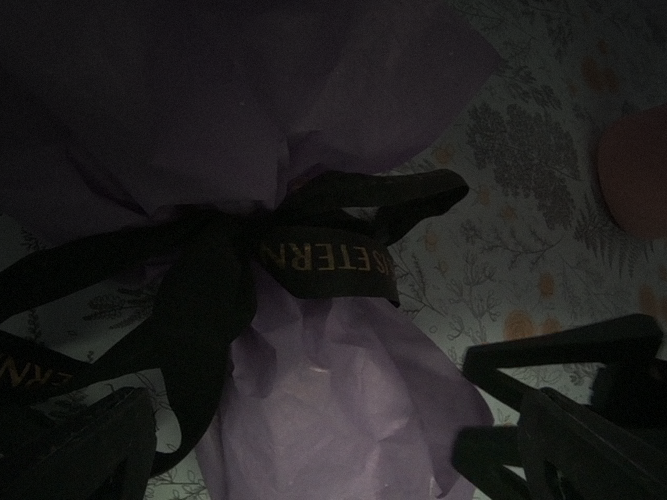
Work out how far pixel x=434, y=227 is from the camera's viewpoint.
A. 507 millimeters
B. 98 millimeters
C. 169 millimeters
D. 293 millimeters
D.
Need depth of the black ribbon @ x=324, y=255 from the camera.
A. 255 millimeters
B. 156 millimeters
B.
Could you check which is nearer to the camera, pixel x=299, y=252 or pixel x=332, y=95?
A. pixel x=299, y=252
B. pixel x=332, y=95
A.
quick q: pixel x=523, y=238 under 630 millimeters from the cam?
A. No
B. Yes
B.
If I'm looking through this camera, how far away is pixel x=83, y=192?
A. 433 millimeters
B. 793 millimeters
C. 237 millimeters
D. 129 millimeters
D.
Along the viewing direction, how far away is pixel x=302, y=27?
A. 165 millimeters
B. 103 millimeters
A.
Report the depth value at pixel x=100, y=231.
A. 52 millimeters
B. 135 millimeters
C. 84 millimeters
B.
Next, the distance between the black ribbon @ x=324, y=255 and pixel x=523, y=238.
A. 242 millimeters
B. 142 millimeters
A.
